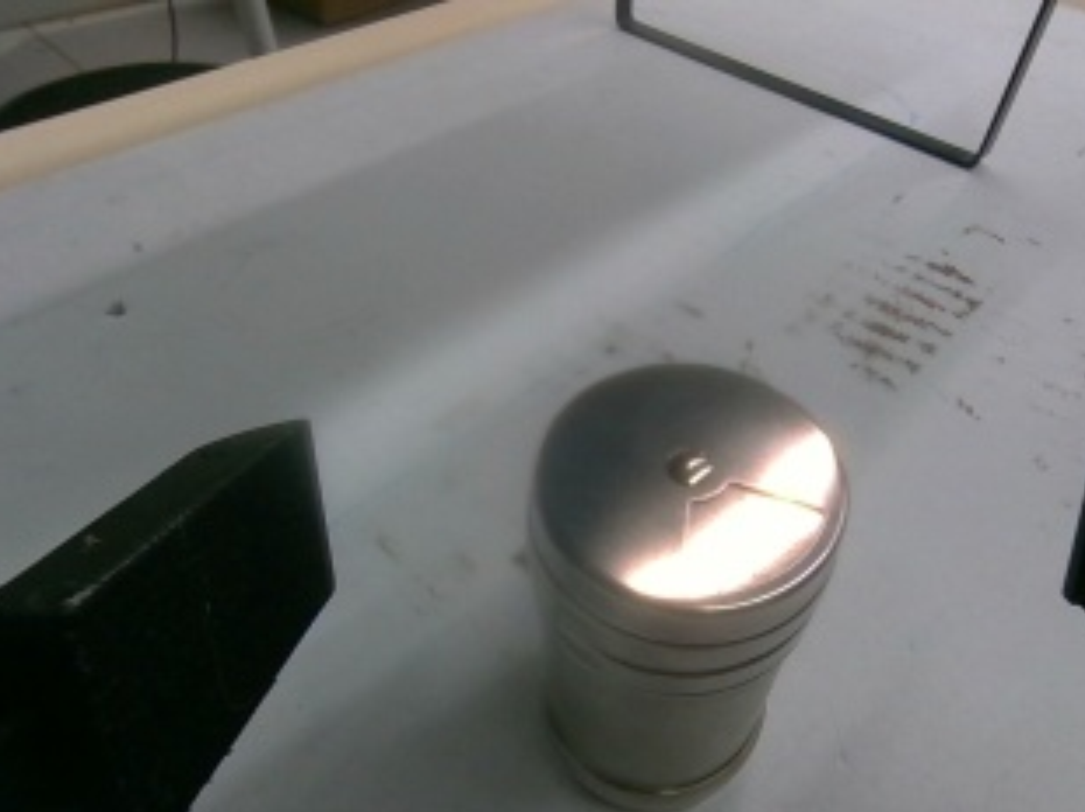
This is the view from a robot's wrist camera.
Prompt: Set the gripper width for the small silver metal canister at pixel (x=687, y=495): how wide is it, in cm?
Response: 3.5 centimeters.

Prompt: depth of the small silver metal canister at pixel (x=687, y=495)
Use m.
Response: 0.094 meters.

